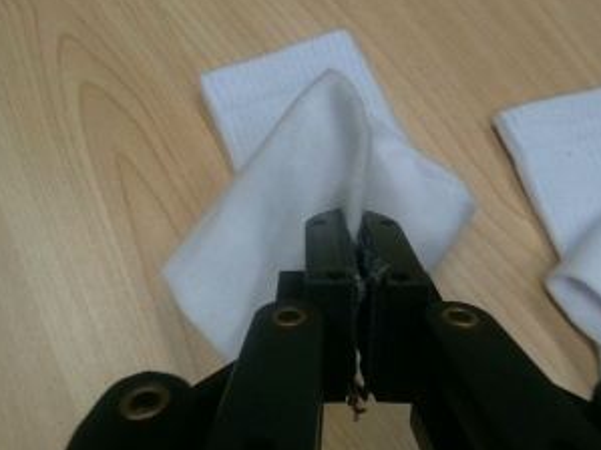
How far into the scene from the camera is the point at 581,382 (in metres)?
0.154

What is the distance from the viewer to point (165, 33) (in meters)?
0.196

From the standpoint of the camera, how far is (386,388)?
8.0 centimetres

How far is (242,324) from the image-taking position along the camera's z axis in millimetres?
133

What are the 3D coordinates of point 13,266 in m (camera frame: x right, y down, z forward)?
(-0.101, 0.015, 0.154)

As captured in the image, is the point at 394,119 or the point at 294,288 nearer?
the point at 294,288

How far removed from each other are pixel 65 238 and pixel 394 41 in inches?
6.51

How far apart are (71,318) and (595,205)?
203 mm

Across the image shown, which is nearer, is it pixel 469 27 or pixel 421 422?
pixel 421 422

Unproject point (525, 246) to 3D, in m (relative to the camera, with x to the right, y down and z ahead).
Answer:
(0.089, 0.008, 0.172)

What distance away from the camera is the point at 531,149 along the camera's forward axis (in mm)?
179

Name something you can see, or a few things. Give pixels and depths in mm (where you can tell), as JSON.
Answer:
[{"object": "white sock", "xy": [302, 177]}, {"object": "tabletop", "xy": [9, 189], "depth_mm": 164}]

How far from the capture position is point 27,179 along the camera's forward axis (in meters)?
0.166

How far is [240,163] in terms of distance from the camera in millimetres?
170

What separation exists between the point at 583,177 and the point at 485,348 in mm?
151

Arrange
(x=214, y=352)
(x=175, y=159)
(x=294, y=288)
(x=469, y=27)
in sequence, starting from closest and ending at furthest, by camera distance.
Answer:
(x=294, y=288) < (x=214, y=352) < (x=175, y=159) < (x=469, y=27)

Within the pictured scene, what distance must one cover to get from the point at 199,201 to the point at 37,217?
0.059m

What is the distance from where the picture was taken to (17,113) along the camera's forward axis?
6.90 inches
